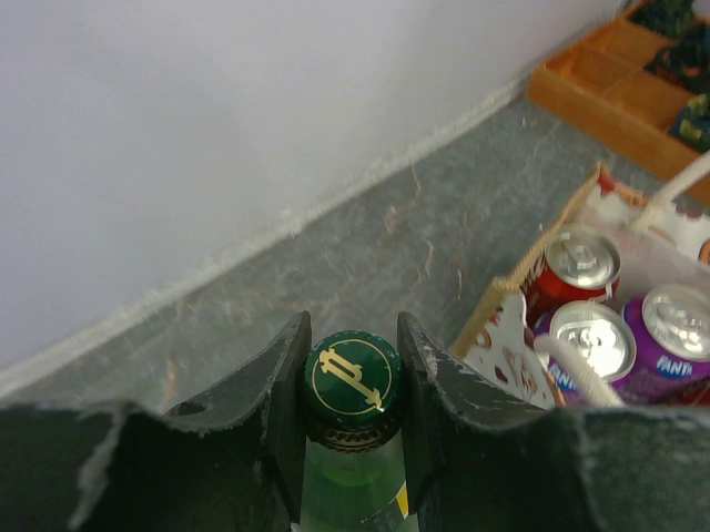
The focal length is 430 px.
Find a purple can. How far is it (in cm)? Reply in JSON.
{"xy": [669, 318], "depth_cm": 28.2}
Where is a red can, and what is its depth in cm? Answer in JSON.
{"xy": [578, 268], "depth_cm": 30.5}
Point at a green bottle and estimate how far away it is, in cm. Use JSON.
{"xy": [353, 394], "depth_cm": 9.6}
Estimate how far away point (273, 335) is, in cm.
40.9
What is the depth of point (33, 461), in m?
0.031
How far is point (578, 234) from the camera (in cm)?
31.9
